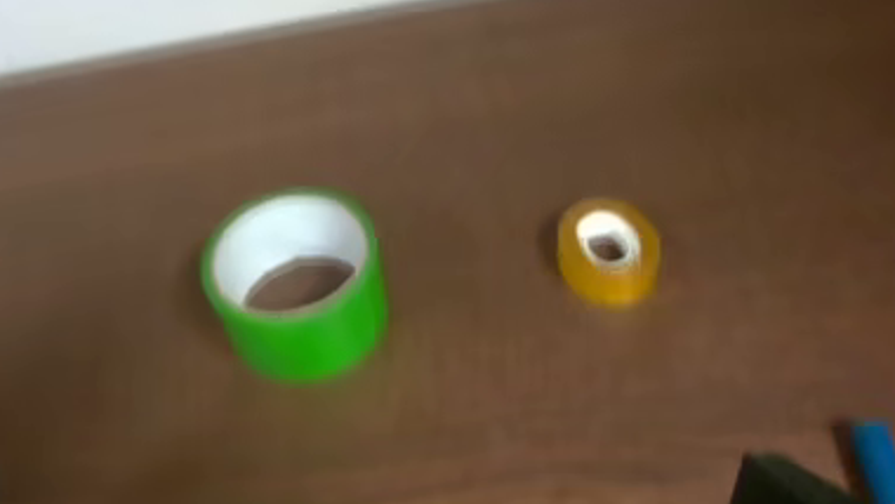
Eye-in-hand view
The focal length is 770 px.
<question>If a vertical line is drawn on the image halfway between the small yellow tape roll at x=606, y=234 and the green tape roll at x=305, y=342, is the green tape roll at x=305, y=342 to its right or left?</question>
<answer>left</answer>
<question>If the green tape roll at x=305, y=342's image x-coordinate (increasing rightward) were mistakenly reported using the small yellow tape roll at x=606, y=234's, would the value be too small or too large?</question>
<answer>too large</answer>
